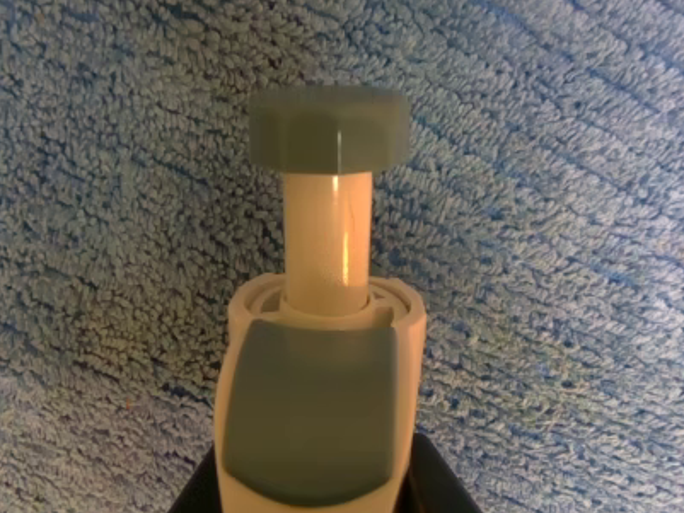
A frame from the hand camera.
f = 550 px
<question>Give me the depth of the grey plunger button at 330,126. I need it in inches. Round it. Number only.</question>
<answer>3</answer>
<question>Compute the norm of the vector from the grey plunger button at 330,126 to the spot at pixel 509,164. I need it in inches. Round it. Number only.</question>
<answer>2</answer>
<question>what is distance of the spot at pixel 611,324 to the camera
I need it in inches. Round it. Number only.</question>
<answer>5</answer>
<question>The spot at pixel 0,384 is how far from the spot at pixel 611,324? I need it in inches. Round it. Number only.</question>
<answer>5</answer>
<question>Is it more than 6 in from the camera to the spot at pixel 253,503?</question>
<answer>no</answer>
